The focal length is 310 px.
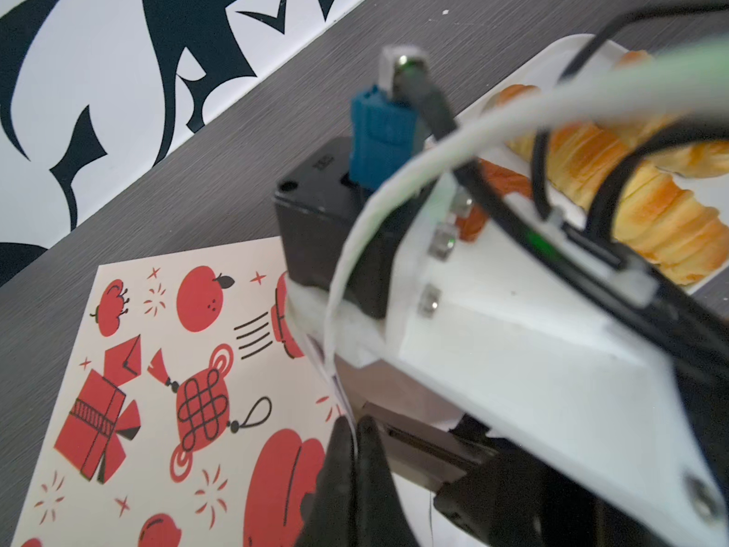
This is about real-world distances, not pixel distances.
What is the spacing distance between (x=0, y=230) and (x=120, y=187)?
146mm

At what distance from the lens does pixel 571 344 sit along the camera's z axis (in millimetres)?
70

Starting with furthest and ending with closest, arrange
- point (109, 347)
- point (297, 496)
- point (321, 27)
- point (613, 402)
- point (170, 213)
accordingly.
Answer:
point (321, 27)
point (170, 213)
point (109, 347)
point (297, 496)
point (613, 402)

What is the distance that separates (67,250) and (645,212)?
0.615 metres

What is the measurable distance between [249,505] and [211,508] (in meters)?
0.035

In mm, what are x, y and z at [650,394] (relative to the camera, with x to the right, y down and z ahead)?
(57, 22, 64)

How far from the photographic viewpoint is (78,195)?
40.3 centimetres

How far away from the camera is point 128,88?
35.2 cm

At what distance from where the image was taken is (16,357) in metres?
0.353

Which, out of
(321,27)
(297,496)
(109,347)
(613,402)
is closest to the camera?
(613,402)

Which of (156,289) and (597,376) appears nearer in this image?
(597,376)

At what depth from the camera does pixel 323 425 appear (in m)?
0.259

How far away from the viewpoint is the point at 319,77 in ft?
1.247

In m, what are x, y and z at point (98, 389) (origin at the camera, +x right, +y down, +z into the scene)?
(-0.279, 0.113, 0.316)

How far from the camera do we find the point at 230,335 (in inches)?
11.83

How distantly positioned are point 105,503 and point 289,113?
420 mm

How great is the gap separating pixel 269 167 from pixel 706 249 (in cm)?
38.4

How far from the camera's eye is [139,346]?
0.320 m

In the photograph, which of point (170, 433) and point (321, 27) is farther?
point (321, 27)

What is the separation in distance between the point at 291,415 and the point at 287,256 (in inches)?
8.99

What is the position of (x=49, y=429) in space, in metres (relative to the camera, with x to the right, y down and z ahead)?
(-0.329, 0.152, 0.315)

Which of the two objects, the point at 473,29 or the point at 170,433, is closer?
the point at 170,433

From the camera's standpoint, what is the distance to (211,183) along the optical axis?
0.367 m
